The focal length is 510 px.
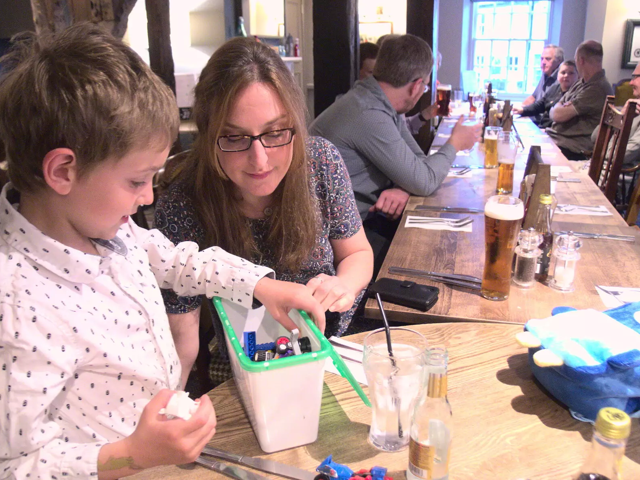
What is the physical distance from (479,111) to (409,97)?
2.94 m

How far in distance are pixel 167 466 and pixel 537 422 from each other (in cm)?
63

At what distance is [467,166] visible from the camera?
124 inches

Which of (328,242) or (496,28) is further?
(496,28)

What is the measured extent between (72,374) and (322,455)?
41cm

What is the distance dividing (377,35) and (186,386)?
27.9 feet

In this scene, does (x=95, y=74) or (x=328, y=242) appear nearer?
(x=95, y=74)

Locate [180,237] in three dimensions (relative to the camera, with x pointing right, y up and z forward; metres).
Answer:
(-0.40, 0.01, 1.47)

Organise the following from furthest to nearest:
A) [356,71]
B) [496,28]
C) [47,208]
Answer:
[496,28] > [356,71] > [47,208]

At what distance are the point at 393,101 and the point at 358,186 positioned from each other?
629 mm

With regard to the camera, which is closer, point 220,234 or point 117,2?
point 220,234

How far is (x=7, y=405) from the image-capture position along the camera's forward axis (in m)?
0.68

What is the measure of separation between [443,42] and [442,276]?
9.81 meters

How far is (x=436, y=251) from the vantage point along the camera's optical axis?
171cm

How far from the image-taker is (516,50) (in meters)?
10.5

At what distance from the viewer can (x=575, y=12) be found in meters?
9.49

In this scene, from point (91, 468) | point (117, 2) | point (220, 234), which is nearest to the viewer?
point (91, 468)

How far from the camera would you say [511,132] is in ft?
8.88

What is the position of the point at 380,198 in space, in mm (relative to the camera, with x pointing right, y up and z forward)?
(306, 211, 2576)

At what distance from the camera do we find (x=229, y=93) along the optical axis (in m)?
1.30

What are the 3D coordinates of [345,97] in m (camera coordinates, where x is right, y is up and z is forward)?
(0.13, 0.74, 2.66)

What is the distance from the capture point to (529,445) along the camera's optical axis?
2.75 ft

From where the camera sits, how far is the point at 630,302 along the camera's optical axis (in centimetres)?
130
